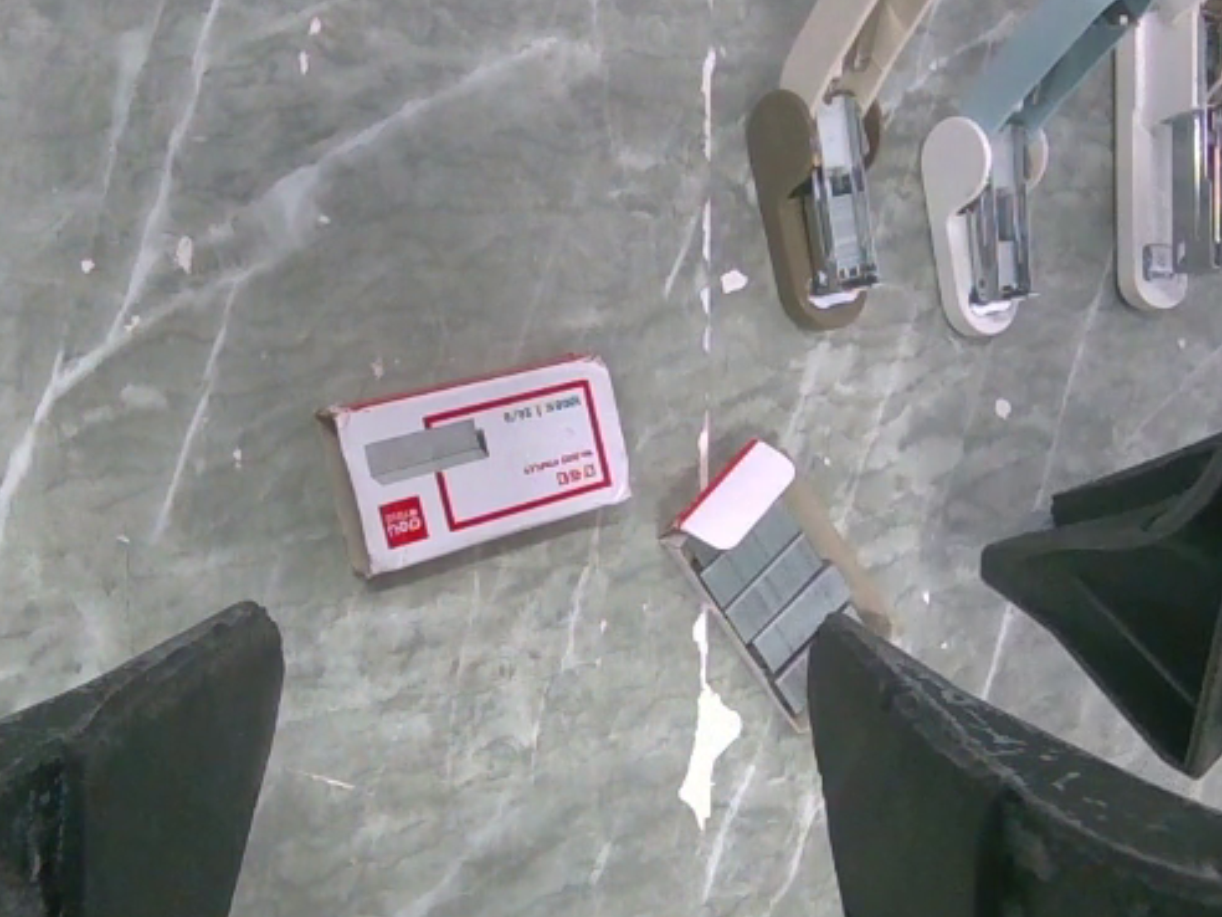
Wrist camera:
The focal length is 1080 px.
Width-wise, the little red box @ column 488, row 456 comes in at 4 cm.
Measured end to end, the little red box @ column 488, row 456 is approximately 7 cm.
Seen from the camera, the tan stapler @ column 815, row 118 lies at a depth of 28 cm.
